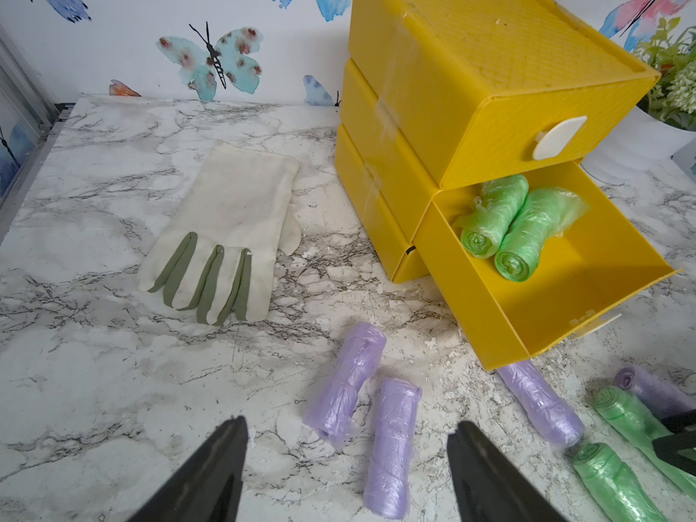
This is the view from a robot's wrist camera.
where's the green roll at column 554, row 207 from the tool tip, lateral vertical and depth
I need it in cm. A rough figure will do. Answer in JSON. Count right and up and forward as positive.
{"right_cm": 21, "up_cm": 0, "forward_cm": 23}
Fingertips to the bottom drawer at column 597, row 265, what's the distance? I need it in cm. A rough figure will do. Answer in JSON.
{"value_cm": 35}
